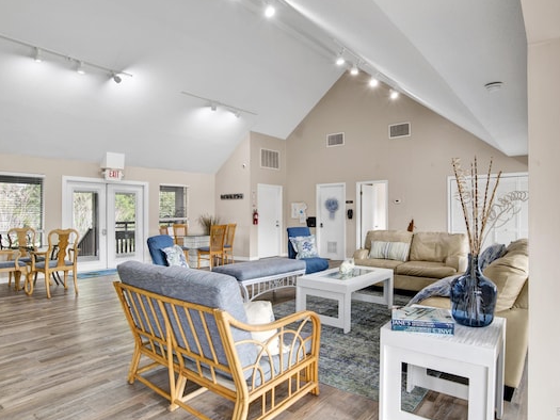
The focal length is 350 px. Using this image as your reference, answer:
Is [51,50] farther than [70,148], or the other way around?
[70,148]

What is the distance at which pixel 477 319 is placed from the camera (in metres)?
1.86

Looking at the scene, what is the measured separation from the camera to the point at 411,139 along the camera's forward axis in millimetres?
7244

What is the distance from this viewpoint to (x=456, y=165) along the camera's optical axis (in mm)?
2169

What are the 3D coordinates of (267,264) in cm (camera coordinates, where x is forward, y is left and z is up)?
(452, 15, -71)

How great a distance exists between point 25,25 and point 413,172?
6.75 metres

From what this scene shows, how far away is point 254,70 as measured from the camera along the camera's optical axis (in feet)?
22.5

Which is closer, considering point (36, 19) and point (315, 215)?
point (36, 19)

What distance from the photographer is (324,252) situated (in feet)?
28.2

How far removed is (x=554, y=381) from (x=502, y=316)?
31.7 inches

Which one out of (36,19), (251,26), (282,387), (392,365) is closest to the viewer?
(392,365)

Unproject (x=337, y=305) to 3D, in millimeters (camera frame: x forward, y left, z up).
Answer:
(4267, -718, -1175)

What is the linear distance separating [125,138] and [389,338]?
6760mm

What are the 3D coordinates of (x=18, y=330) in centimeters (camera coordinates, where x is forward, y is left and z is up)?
(375, 264, -123)

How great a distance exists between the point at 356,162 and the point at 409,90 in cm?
390

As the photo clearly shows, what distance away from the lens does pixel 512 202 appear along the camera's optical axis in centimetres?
624

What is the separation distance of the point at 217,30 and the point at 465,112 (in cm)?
407

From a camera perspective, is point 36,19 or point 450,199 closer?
point 36,19

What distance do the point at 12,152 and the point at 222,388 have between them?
6550 millimetres

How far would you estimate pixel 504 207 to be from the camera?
6.29 meters

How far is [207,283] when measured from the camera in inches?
68.1

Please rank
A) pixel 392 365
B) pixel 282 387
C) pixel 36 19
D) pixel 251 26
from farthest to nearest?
pixel 251 26 → pixel 36 19 → pixel 282 387 → pixel 392 365

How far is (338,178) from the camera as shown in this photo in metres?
8.32
